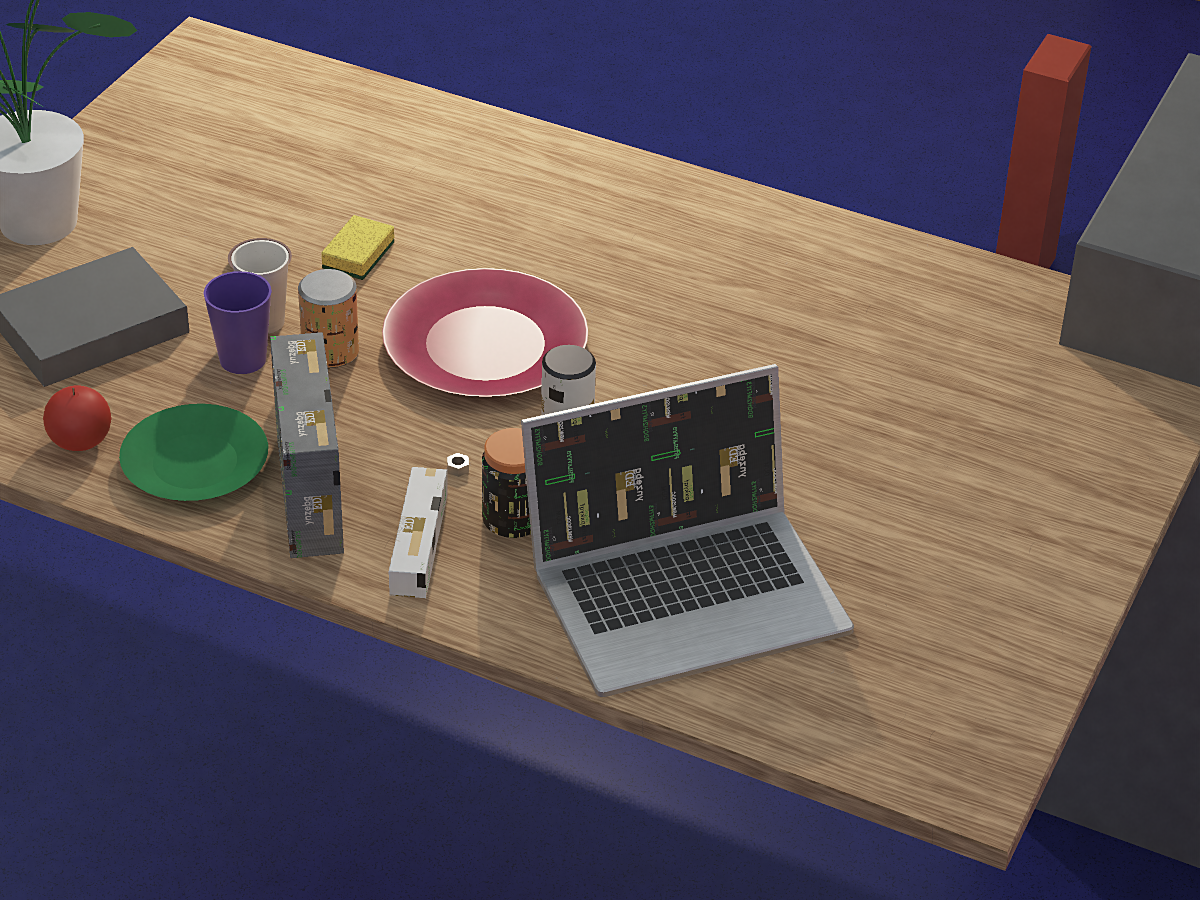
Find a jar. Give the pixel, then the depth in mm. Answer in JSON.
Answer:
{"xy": [505, 485], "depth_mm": 3139}

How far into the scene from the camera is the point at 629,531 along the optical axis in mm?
3165

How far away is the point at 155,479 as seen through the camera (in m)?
3.254

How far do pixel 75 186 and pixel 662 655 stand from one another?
3.675 feet

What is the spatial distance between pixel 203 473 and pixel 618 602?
1.818 ft

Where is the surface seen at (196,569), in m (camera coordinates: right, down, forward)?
(-0.481, 0.143, 3.181)

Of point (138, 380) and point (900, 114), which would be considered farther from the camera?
point (900, 114)

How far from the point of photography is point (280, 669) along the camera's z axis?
4.241 meters

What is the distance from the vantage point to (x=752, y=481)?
3197 millimetres

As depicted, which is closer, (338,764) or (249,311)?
(249,311)

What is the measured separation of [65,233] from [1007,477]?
1.316 meters

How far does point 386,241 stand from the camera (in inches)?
142.26

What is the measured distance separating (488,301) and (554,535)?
20.18 inches

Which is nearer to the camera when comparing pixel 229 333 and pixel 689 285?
pixel 229 333

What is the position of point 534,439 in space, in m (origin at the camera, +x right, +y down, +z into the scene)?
(-0.075, -0.012, 3.069)

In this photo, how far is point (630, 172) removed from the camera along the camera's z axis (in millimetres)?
3780

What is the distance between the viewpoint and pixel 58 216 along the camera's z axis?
3594mm

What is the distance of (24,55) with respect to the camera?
348.1 centimetres

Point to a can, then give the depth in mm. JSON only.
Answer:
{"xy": [331, 313], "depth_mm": 3371}
